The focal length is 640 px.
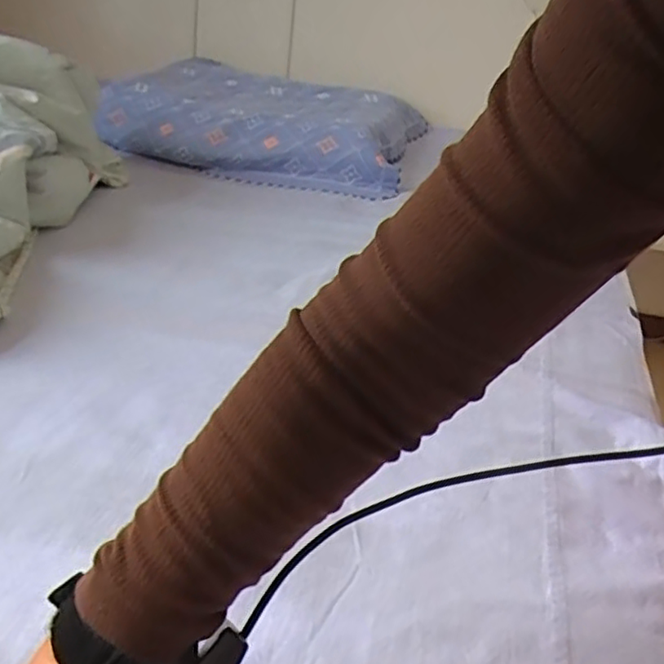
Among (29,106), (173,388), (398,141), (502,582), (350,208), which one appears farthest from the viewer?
(398,141)

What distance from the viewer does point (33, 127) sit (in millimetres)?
919

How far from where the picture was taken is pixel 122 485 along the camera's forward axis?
52.2cm

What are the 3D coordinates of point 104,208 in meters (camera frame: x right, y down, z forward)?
(-0.378, -0.205, 1.056)

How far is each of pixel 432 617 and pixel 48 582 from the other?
27.1 centimetres

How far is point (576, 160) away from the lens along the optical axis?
0.737 ft

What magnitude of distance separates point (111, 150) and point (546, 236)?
4.026 ft

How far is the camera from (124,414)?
2.036 feet

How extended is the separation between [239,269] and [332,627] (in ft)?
2.003

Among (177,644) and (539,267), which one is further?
(177,644)

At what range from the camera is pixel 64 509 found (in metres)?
0.495

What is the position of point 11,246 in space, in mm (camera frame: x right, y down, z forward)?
(-432, -115, 858)

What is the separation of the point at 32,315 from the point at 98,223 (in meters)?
0.291

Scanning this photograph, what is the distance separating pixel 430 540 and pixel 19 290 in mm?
586

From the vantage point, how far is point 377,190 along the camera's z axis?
128.5cm

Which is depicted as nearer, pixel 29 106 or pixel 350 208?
pixel 29 106

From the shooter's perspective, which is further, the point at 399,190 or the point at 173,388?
the point at 399,190

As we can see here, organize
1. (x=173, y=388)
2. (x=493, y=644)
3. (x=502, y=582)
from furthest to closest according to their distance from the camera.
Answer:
(x=173, y=388) → (x=502, y=582) → (x=493, y=644)

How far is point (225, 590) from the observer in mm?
304

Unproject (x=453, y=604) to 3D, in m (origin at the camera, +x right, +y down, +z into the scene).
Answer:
(0.088, 0.196, 0.456)

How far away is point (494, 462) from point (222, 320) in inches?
15.14

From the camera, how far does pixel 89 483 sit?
1.713 feet

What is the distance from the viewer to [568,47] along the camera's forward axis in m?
0.219
